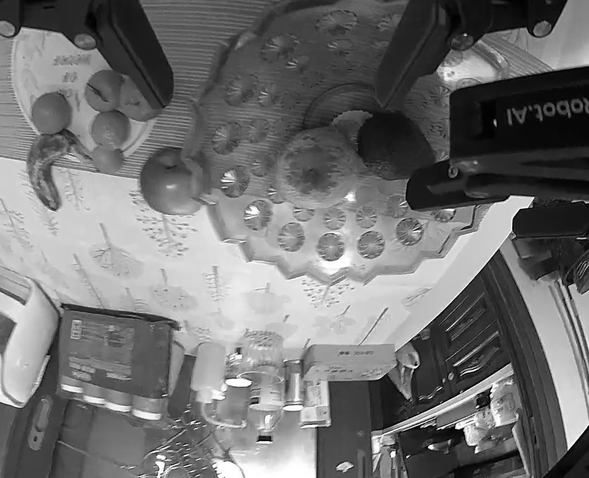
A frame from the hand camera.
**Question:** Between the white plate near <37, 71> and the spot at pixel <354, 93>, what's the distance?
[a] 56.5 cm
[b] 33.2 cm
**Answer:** [b] 33.2 cm

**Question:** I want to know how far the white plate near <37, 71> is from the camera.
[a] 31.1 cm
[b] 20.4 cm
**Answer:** [b] 20.4 cm

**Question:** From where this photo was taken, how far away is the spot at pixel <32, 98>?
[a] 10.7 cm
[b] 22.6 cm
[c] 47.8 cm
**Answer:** [b] 22.6 cm

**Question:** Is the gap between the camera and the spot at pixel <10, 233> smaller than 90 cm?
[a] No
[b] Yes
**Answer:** [b] Yes

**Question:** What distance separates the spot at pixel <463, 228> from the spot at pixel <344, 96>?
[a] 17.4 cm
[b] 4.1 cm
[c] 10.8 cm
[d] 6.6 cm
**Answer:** [a] 17.4 cm

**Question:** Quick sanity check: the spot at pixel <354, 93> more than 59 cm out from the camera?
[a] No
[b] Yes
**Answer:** [a] No

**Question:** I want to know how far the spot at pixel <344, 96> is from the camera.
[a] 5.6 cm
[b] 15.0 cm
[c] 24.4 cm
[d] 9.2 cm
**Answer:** [c] 24.4 cm

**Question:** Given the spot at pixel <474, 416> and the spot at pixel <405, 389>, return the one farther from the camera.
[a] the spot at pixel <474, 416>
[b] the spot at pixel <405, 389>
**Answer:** [b] the spot at pixel <405, 389>

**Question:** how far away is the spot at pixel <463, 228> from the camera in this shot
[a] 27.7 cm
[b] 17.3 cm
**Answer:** [a] 27.7 cm

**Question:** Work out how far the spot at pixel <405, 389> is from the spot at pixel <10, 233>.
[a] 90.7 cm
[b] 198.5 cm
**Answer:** [b] 198.5 cm

